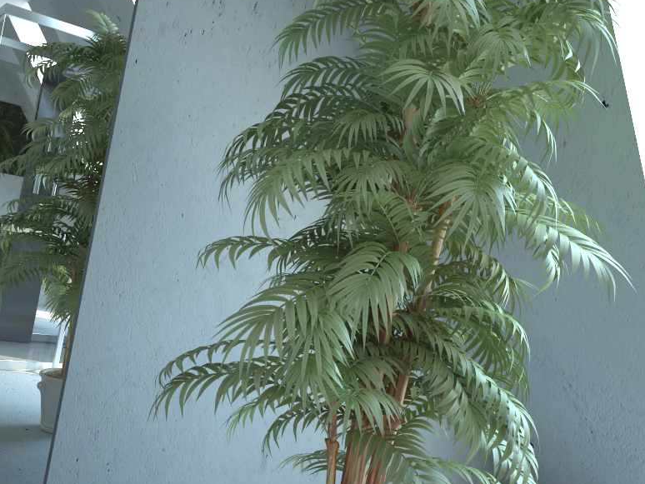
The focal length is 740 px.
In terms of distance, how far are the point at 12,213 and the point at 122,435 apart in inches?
32.4

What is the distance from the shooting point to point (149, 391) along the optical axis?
2531mm

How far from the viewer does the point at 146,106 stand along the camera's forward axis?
95.6 inches

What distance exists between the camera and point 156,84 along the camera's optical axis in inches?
96.1

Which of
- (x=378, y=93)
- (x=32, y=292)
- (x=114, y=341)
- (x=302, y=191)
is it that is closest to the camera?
(x=302, y=191)

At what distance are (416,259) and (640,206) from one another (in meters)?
0.98

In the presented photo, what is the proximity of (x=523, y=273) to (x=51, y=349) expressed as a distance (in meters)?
1.67

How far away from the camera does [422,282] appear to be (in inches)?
66.7

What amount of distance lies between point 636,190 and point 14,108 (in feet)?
6.13

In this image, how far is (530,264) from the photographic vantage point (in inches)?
106

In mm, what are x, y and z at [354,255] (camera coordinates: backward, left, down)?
(-1480, -64, 27)

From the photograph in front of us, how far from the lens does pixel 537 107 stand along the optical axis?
75.8 inches

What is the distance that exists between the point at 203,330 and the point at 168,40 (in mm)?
1004

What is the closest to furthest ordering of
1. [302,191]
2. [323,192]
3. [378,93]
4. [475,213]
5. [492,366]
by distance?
[475,213] < [302,191] < [378,93] < [323,192] < [492,366]

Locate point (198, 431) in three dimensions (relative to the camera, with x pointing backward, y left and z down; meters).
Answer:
(-2.65, 0.44, 0.68)

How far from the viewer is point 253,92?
2.65m

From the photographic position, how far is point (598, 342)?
261 centimetres

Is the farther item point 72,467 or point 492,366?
point 492,366

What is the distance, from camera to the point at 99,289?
94.4 inches

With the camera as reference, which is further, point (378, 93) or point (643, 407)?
point (643, 407)

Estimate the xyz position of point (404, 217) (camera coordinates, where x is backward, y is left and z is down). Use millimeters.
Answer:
(-1561, -173, -53)

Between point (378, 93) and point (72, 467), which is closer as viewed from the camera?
point (378, 93)

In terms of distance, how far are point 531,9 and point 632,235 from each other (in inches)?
42.2
